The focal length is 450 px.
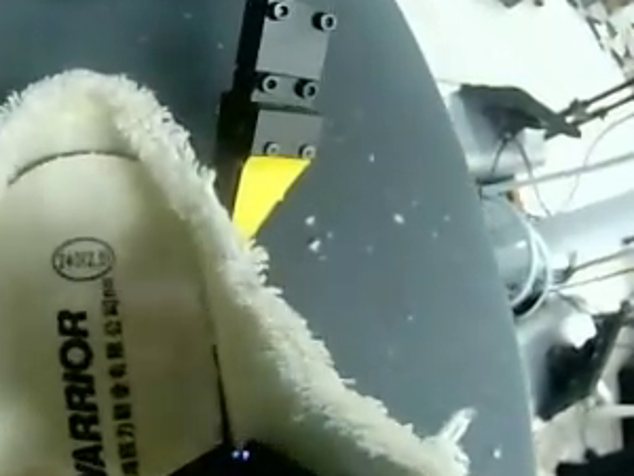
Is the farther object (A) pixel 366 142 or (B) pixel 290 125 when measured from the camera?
(A) pixel 366 142

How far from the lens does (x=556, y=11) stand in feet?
8.601

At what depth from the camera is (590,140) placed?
1938 millimetres

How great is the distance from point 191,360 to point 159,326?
0.040 ft

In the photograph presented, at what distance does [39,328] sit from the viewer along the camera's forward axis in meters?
0.096

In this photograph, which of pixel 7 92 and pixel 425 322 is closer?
pixel 7 92

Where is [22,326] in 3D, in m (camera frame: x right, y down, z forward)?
(-0.074, 0.021, 0.094)

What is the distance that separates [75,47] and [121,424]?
0.138m

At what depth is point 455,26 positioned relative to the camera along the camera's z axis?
67.12 inches

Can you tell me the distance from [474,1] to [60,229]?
2.322 m

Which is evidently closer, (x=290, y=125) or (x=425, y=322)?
(x=290, y=125)

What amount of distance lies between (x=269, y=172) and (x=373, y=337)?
0.290 ft

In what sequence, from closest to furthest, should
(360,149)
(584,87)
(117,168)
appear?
(117,168) → (360,149) → (584,87)

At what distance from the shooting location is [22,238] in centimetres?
9.8

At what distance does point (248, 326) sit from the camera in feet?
0.313

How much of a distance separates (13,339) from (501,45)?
2.283m

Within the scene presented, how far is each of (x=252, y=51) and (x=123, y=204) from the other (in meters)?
0.053

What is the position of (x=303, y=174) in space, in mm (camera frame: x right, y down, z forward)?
(-5, -25, 179)

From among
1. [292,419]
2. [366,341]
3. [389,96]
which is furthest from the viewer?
[389,96]

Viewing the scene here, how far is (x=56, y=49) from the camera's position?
0.139m

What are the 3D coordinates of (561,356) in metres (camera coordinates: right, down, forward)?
(0.585, 0.253, 0.915)

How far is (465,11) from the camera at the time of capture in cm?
180.7

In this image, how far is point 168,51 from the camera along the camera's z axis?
0.535ft
